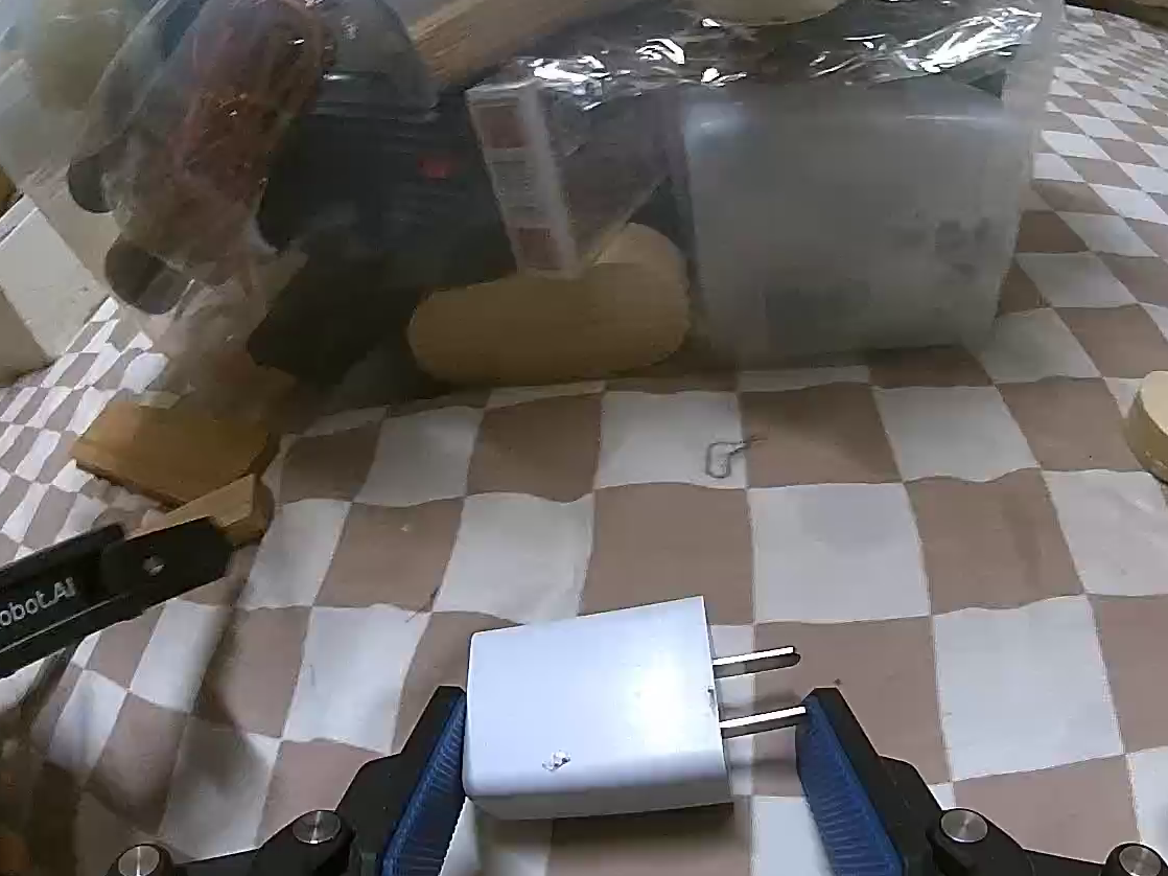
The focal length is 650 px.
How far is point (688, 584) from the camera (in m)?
0.145
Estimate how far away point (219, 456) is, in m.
0.211
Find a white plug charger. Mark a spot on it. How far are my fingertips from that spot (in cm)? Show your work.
Where the fingertips would meet: pixel (644, 712), depth ≈ 12.9 cm
White plug charger: pixel (597, 720), depth ≈ 10.6 cm
Ahead = object depth - fingertip depth = 10.6 - 12.9 = -2.3 cm
Right of the fingertips ≈ -0.8 cm
Down from the fingertips ≈ -0.5 cm
Total distance = √(ahead² + right² + down²) = √((-2.3)² + (-0.8)² + (-0.5)²) = 2.5 cm
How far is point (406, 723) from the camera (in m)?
0.136
